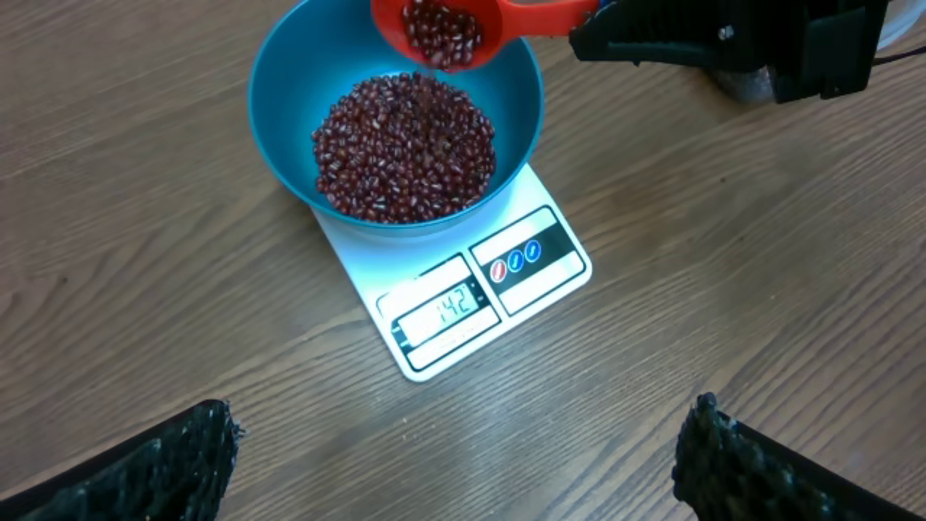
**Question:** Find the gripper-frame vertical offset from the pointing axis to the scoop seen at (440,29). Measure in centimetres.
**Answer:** Move 7.3 cm up.

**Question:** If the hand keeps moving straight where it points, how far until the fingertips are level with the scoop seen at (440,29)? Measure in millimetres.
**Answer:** Roughly 179 mm.

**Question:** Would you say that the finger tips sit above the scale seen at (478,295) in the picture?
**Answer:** No.

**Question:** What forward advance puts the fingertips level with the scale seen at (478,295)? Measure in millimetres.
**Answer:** 208 mm.

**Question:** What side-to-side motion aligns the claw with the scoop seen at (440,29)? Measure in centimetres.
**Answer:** Something like 1.1 cm left.

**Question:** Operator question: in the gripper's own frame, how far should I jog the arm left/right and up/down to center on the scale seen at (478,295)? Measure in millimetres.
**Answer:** Shift 9 mm right and 90 mm down.

